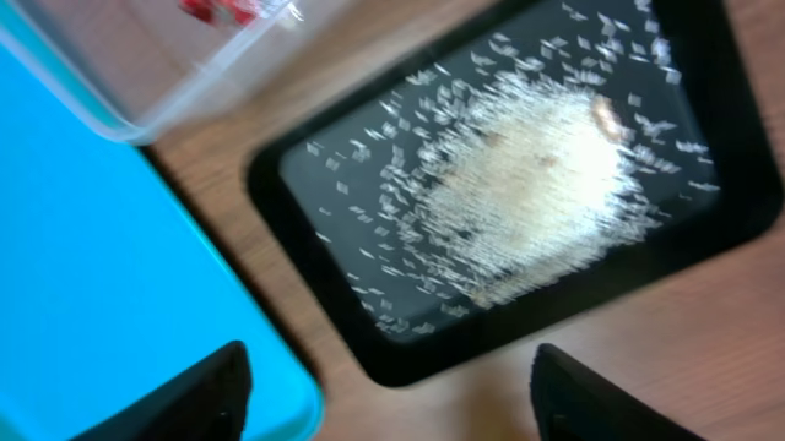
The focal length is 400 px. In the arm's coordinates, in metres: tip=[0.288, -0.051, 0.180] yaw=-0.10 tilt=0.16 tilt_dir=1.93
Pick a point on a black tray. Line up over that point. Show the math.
Black tray: pixel (724, 216)
Going straight down, the gripper lands at: (409, 192)
Offset right in the picture ≈ 0.203 m
Offset up in the picture ≈ -0.009 m
Picture right, in the arm's axes = (cos(yaw), sin(yaw)) = (cos(-0.10), sin(-0.10)) = (0.995, -0.100)
Picture up, in the arm's axes = (-sin(yaw), cos(yaw)) = (0.100, 0.995)
Move = offset right · picture right + offset up · picture up = 0.203 · (0.995, -0.100) + (-0.009) · (0.100, 0.995) = (0.201, -0.029) m
New position = tip + move = (0.288, -0.051) + (0.201, -0.029) = (0.489, -0.080) m
Distance to move = √(0.201² + (-0.029)²) = 0.203 m
Lined up already (within 0.02 m)? 0.203 ≥ 0.02, so no
